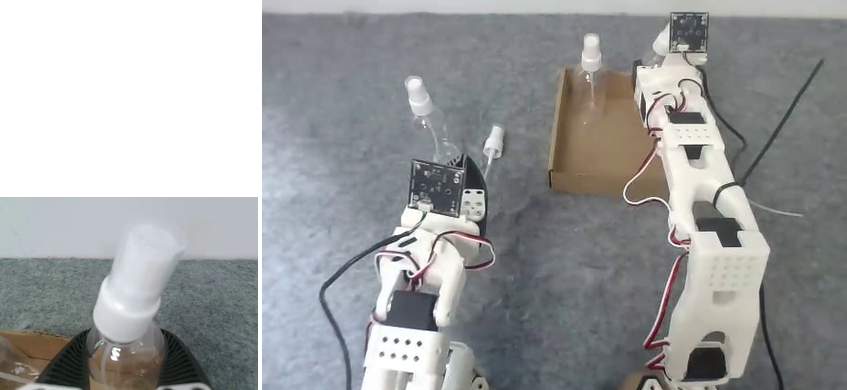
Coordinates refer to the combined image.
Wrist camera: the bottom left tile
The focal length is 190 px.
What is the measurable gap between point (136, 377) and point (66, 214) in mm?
215

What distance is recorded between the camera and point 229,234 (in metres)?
0.246

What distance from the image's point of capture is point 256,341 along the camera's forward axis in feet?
0.629

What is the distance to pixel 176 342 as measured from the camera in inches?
4.21

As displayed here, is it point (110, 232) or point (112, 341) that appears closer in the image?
point (112, 341)

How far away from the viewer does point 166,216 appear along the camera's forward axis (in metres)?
0.232

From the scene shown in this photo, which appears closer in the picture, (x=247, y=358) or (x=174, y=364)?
(x=174, y=364)

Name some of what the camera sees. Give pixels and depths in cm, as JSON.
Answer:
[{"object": "capped bottle", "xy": [131, 318], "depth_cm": 7.8}]

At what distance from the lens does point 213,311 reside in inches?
8.49

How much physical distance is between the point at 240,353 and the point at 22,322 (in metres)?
0.242

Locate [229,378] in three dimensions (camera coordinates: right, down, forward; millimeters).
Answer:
(93, 78, 173)

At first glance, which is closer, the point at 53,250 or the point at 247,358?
the point at 247,358

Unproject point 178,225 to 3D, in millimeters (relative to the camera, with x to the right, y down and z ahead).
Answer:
(63, -87, 241)

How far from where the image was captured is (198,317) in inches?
8.37

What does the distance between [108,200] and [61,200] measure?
0.055m

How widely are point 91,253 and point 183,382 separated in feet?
0.789

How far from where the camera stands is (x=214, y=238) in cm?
25.2

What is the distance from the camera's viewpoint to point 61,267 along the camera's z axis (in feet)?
0.932
